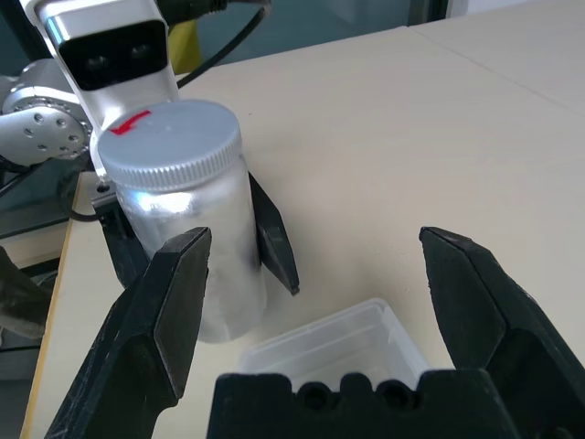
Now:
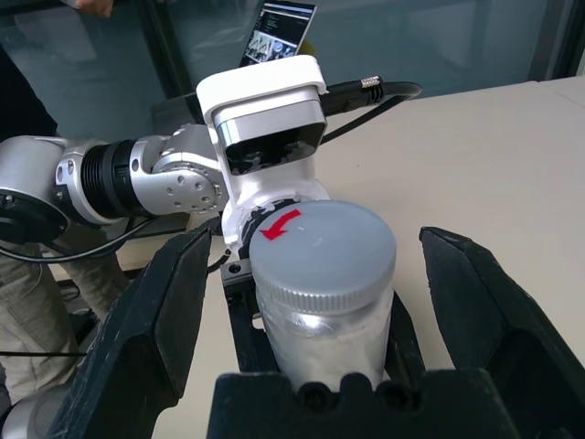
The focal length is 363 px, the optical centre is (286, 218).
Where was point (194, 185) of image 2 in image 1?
[55, 122]
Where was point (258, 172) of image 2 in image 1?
[112, 88]
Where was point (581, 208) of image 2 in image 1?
[446, 131]
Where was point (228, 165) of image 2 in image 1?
[72, 77]
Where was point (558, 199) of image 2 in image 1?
[429, 126]
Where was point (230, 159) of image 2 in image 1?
[71, 67]
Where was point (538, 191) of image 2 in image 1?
[413, 121]
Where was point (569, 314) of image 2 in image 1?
[439, 216]
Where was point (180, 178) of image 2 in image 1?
[37, 117]
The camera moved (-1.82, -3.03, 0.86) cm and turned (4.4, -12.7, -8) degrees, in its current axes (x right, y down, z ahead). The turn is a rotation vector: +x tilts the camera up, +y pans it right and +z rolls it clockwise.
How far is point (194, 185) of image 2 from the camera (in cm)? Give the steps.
Match in image 1: (55, 122)
Lens distortion: small
Corrected for the turn = (55, 122) rotated by (-4.4, 12.7, 8) degrees = (170, 137)
Parallax in y = 137 - 185 = -48 px
Pixels from centre = 137 - 218 = -81 px
Depth = (focal length * move down - pixels from centre * move ahead) / parallax = (363 * (-3.03) - (-81) * 0.86) / (-48) = (-1099.89 - (-69.66)) / (-48) = -1030.23 / (-48) = 21.5 cm
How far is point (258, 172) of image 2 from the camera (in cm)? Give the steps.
Match in image 1: (112, 88)
Lens distortion: small
Corrected for the turn = (112, 88) rotated by (-4.4, 12.7, 8) degrees = (221, 111)
Parallax in y = 111 - 172 = -61 px
Pixels from centre = 111 - 218 = -107 px
Depth = (focal length * move down - pixels from centre * move ahead) / parallax = (363 * (-3.03) - (-107) * 0.86) / (-61) = (-1099.89 - (-92.02)) / (-61) = -1007.87 / (-61) = 16.5 cm
